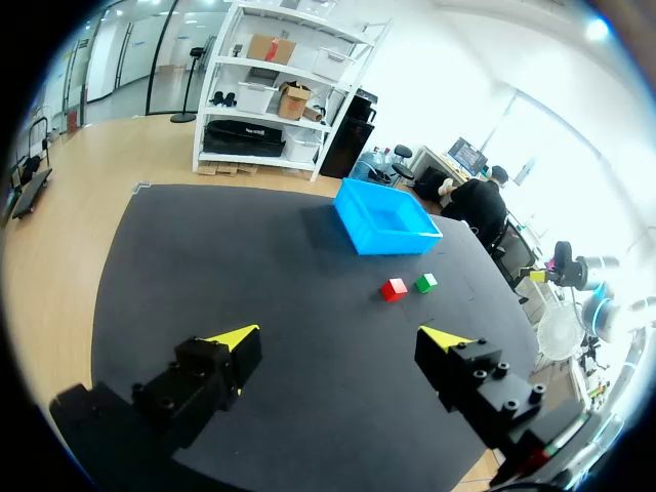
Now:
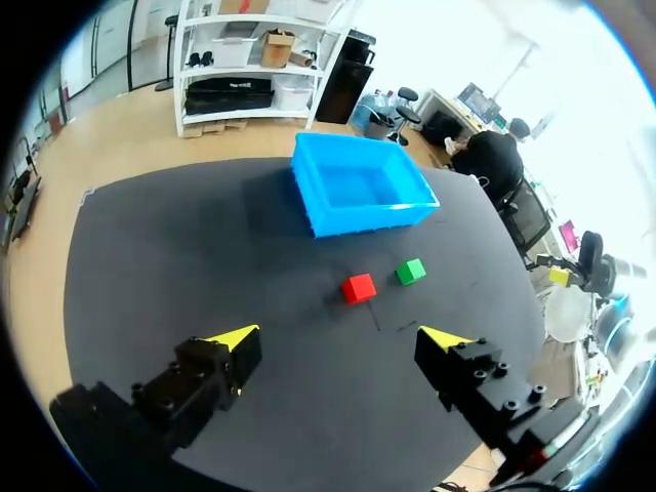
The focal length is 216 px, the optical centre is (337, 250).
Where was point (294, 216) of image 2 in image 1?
[342, 238]
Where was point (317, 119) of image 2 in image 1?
[320, 173]
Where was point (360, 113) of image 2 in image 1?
[359, 169]
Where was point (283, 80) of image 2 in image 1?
[293, 132]
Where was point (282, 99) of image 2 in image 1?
[292, 151]
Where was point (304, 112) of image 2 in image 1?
[310, 165]
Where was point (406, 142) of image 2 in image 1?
hidden
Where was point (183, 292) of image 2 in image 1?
[260, 280]
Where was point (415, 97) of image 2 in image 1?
[409, 154]
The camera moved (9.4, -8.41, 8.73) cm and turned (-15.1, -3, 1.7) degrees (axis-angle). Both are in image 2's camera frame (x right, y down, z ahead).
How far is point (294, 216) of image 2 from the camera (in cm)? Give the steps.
Match in image 1: (342, 238)
Lens distortion: small
Corrected for the turn = (342, 238) rotated by (15.1, 3, -1.7) degrees = (353, 178)
Shift in x = 353 - 294 = 59 px
Pixels from centre = 353 - 337 = 16 px
Depth = (focal length · move right - pixels from centre · move ahead) / shift = (216 · 9.4 - 16 · 8.73) / 59 = (2030.4 - 139.68) / 59 = 1890.72 / 59 = 32.0 cm
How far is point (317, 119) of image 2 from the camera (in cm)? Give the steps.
Match in image 1: (320, 173)
Lens distortion: too large to triangulate
Depth ≈ 178.2 cm
